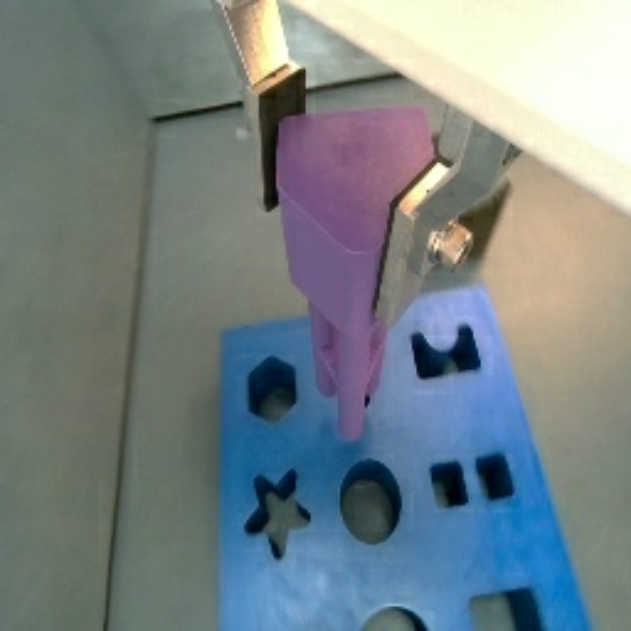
Question: Pixel (333, 486) or pixel (191, 269): which one is farther away from the camera?
Answer: Of the pair pixel (333, 486) and pixel (191, 269), the one farther out is pixel (191, 269).

Question: camera-to-pixel (580, 481) minus camera-to-pixel (348, 220)?
Answer: Relative to pixel (348, 220), pixel (580, 481) is further back by 163 mm.

Question: Guess how far pixel (346, 321) is from the lens.
Answer: Pixel (346, 321) appears at a camera distance of 173 mm.

Question: How far does the camera sit from pixel (358, 139)?
Answer: From the viewpoint of this photo, pixel (358, 139) is 159 mm away.

Question: Pixel (555, 447) is how far from the camera?
Answer: Pixel (555, 447) lies at roughly 322 mm from the camera.

